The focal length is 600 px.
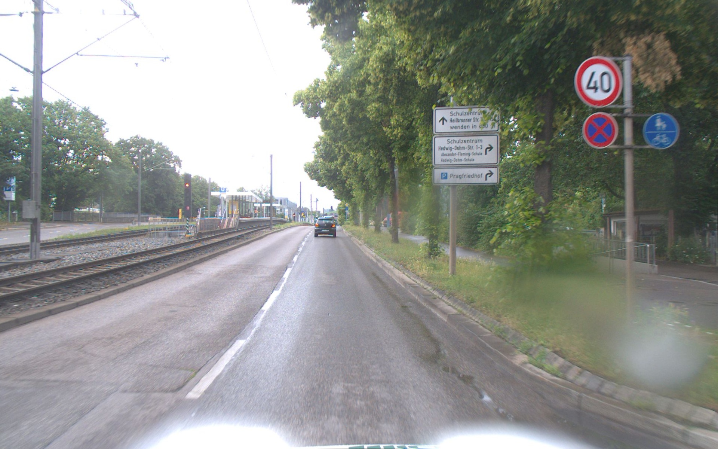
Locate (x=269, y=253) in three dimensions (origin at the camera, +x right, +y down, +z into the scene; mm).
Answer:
(-4128, 1340, 26148)

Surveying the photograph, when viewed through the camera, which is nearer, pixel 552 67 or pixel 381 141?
pixel 552 67

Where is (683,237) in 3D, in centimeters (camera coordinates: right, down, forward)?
(1477, 71, 2797)

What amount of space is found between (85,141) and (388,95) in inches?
2547

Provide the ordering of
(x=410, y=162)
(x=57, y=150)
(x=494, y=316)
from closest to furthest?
(x=494, y=316) < (x=410, y=162) < (x=57, y=150)

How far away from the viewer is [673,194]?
28.7 meters

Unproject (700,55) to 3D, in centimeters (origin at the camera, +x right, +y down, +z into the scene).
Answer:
(561, -264, 1010)

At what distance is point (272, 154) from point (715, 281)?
5029cm

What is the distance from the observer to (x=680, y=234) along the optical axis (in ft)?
87.3

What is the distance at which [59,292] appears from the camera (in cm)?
1163

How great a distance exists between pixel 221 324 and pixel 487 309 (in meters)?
4.15

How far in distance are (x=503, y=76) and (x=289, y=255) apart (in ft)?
52.5

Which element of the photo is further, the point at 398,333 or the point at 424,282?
the point at 424,282

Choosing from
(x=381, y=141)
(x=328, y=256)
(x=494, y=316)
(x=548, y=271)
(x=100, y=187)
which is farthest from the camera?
(x=100, y=187)

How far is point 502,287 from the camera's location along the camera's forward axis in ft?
35.4

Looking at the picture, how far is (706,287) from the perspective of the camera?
14516 mm

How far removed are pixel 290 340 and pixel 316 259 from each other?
15.6 m

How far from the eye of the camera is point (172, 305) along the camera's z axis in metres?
11.2

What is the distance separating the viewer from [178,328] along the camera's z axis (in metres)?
8.90

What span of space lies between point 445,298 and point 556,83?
14.5 feet

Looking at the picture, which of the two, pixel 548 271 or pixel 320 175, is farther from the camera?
pixel 320 175

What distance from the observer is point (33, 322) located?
870cm

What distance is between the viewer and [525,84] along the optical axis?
1079cm
